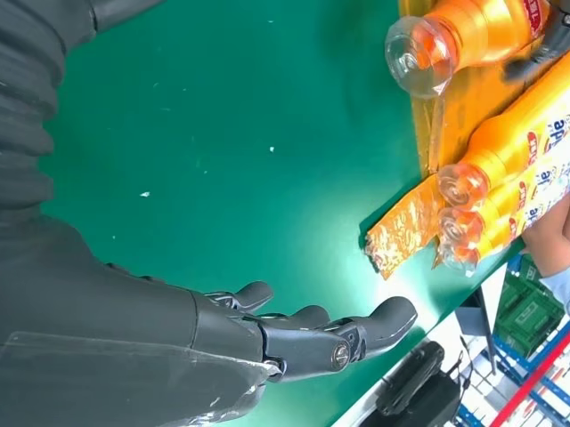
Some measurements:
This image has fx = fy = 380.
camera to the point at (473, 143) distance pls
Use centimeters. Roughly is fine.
It's roughly 44 centimetres from the lens.
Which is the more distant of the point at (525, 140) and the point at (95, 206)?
It would be the point at (525, 140).
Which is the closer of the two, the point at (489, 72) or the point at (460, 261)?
Pretty sure it's the point at (489, 72).
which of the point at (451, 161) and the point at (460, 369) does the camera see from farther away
The point at (460, 369) is the more distant one.
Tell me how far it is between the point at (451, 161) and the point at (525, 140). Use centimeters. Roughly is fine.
My estimate is 8 centimetres.
